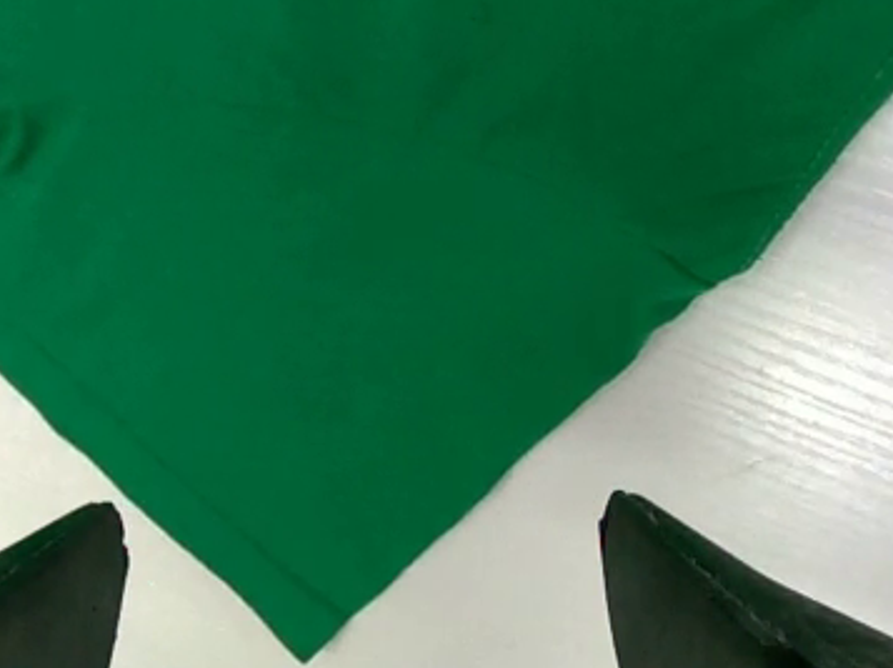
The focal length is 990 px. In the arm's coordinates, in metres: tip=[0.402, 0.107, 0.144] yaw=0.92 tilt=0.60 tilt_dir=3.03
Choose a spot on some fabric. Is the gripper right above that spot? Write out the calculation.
Fabric: at (368, 98)
Going straight down, the gripper lands at: (529, 307)
Error right in the image ≈ -0.042 m
Error up in the image ≈ 0.051 m
Image right, in the arm's axes = (cos(yaw), sin(yaw)) = (cos(0.92), sin(0.92)) = (0.606, 0.796)
Image up, in the arm's axes = (-sin(yaw), cos(yaw)) = (-0.796, 0.606)
Move = error right · image right + error up · image up = -0.042 · (0.606, 0.796) + 0.051 · (-0.796, 0.606) = (-0.066, -0.003) m
Goal = tip + move = (0.402, 0.107) + (-0.066, -0.003) = (0.336, 0.104) m
Distance to move = √((-0.066)² + (-0.003)²) = 0.066 m
Lined up (within 0.02 m)? 0.066 ≥ 0.02, so no
